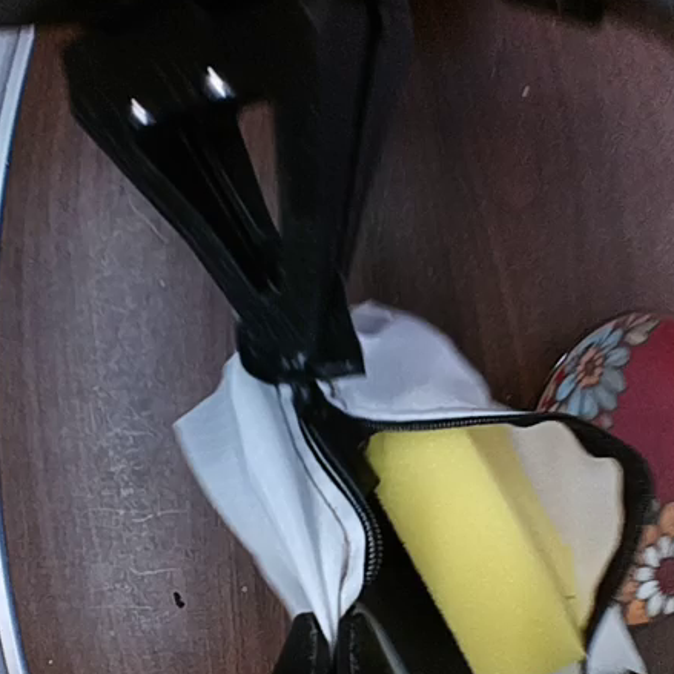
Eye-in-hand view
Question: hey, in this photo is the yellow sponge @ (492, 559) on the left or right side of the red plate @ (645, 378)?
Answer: left

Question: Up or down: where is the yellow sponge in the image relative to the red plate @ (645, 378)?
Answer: down

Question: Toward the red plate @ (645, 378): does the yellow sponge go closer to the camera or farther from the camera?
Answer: farther

